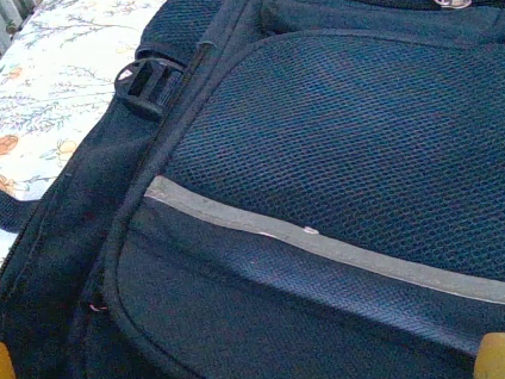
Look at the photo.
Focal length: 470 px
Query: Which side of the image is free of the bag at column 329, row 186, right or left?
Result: Left.
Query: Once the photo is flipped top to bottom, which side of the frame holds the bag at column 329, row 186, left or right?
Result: Right.
